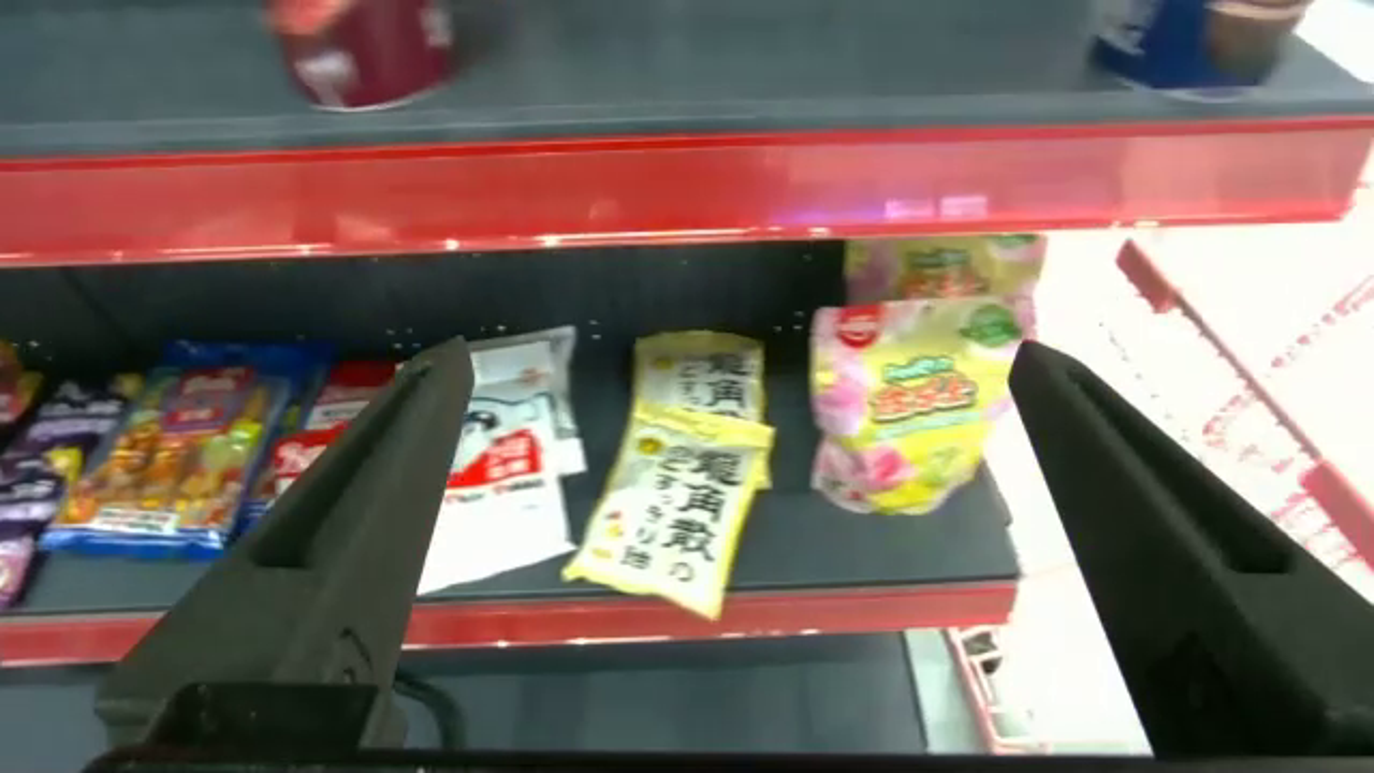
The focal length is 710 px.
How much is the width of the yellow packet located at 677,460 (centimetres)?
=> Around 12.3 cm
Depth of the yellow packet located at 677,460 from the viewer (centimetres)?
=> Around 63.3 cm
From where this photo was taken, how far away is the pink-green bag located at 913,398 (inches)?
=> Around 21.2 in
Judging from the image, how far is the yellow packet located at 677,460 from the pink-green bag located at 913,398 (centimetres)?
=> Around 21.1 cm
